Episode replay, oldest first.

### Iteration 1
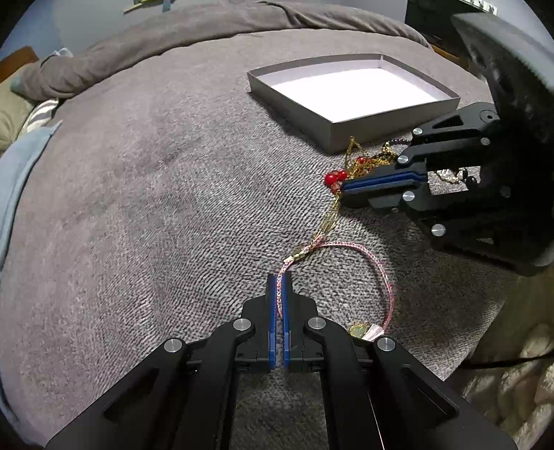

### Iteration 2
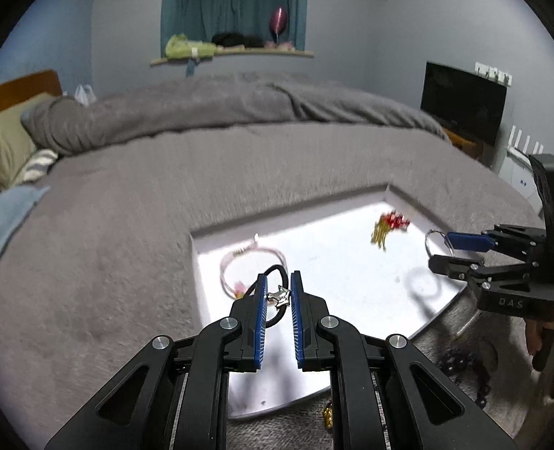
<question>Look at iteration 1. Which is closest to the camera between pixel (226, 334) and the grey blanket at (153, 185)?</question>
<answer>pixel (226, 334)</answer>
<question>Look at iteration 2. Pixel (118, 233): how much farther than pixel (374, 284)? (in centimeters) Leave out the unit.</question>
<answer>5.9</answer>
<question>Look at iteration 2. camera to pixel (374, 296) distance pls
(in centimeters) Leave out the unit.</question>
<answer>19.7</answer>
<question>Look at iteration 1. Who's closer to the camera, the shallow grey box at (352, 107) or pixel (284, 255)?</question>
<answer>pixel (284, 255)</answer>
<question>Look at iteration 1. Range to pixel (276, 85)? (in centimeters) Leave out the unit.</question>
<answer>29.0</answer>
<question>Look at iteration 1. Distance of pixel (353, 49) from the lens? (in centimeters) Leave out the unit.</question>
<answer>42.3</answer>
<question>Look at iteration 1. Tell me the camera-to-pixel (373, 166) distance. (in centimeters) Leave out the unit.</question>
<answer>17.9</answer>
